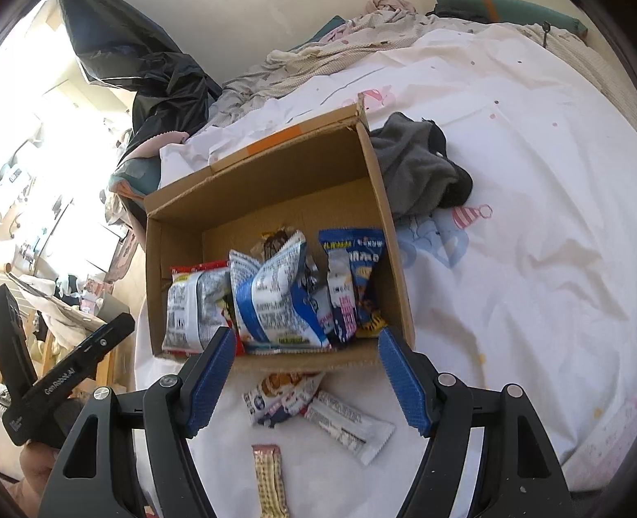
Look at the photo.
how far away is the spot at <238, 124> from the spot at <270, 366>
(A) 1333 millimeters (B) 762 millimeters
B
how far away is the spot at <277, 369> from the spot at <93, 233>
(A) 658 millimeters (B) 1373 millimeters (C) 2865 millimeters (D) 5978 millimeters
C
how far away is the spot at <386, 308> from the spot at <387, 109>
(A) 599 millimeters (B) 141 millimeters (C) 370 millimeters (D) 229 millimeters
C
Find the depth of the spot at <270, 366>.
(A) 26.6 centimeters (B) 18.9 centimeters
B
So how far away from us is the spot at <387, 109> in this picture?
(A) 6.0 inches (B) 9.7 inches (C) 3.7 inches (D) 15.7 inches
D
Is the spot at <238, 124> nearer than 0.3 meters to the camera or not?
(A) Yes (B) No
B
